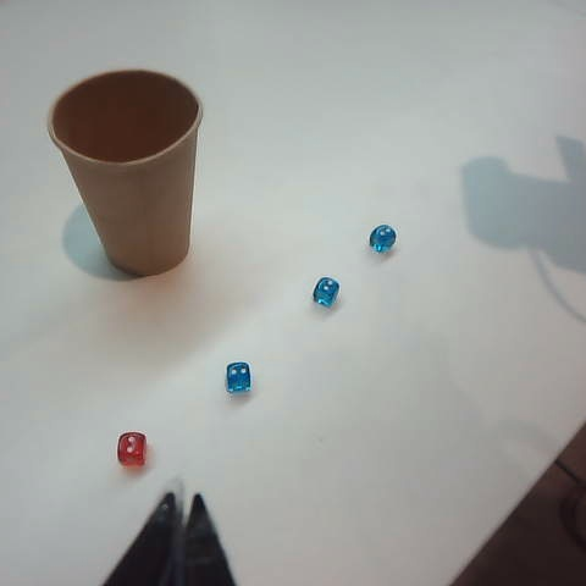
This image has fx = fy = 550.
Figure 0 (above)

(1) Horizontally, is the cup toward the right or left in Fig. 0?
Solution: Left.
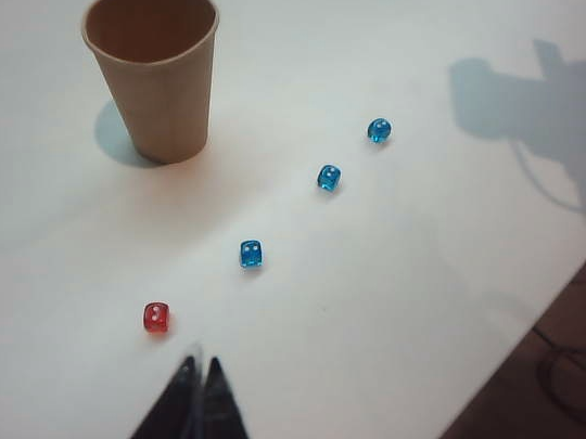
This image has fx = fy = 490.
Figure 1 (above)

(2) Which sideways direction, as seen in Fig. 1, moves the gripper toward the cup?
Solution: Left.
